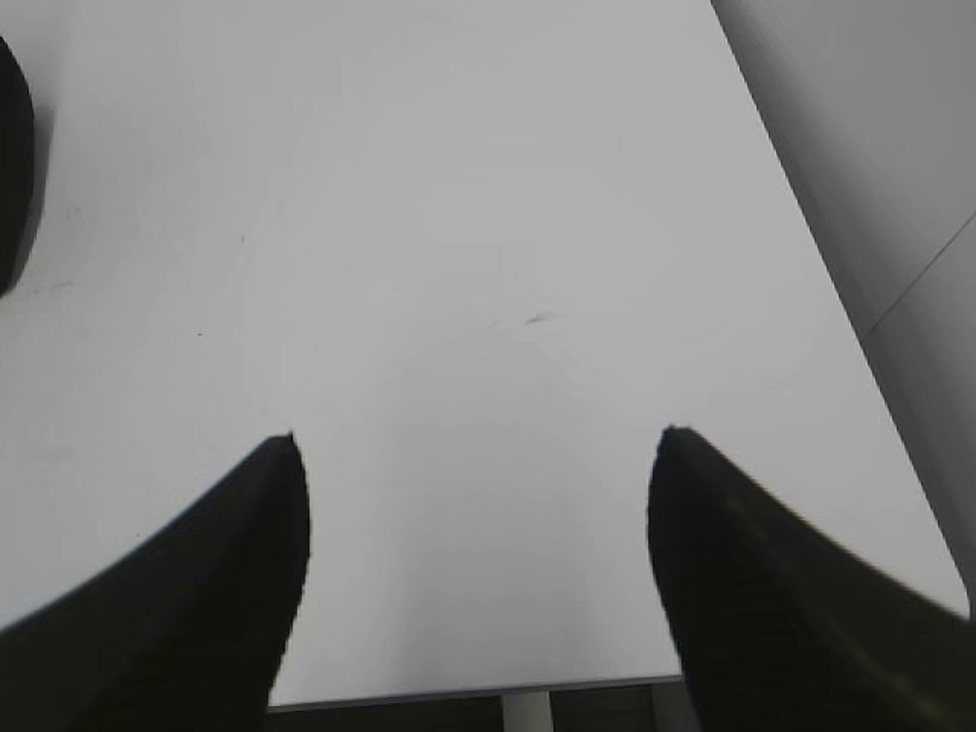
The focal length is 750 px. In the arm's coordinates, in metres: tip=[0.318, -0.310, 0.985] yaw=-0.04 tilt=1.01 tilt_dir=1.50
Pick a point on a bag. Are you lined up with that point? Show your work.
Bag: pixel (14, 168)
Spot straight below the gripper: (451, 693)
Gap right in the picture: about -0.225 m
Gap up in the picture: about 0.244 m
Picture right, in the arm's axes = (cos(yaw), sin(yaw)) = (cos(-0.04), sin(-0.04)) = (0.999, -0.040)
Picture up, in the arm's axes = (-sin(yaw), cos(yaw)) = (0.040, 0.999)
Move = gap right * picture right + gap up * picture up = -0.225 * (0.999, -0.040) + 0.244 * (0.040, 0.999) = (-0.215, 0.253) m
Target = tip + move = (0.318, -0.310) + (-0.215, 0.253) = (0.103, -0.057) m
Length of the move = sqrt((-0.215)^2 + 0.253^2) = 0.332 m
Lined up (within 0.02 m)? 0.332 >= 0.02, so no
